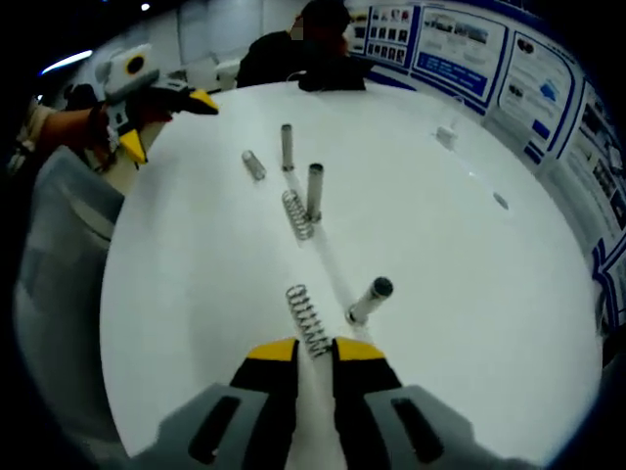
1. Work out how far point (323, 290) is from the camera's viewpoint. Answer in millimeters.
153 millimeters
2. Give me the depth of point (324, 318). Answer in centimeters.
14.0 centimeters
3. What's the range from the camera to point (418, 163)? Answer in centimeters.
27.3 centimeters
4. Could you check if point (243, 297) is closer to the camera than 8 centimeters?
no
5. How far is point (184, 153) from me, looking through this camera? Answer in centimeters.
26.2 centimeters
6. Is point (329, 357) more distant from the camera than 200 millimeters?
no
